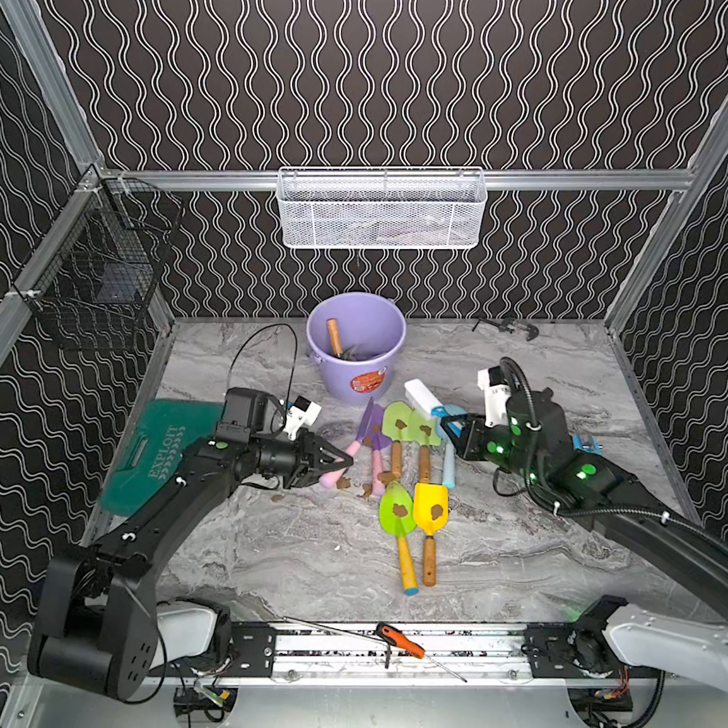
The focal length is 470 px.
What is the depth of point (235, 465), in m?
0.621
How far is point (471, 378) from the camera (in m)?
1.119
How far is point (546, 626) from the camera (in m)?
0.792
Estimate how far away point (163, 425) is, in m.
0.977
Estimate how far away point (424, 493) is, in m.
0.922
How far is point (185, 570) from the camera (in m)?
0.847
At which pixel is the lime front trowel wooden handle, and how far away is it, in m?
(333, 331), 1.040 m
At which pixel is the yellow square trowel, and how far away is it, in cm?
(430, 500), 91.5 cm
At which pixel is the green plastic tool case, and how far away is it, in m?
(158, 446), 0.940 m
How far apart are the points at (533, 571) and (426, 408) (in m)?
0.356
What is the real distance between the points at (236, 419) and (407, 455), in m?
0.427
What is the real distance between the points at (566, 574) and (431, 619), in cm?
25.9
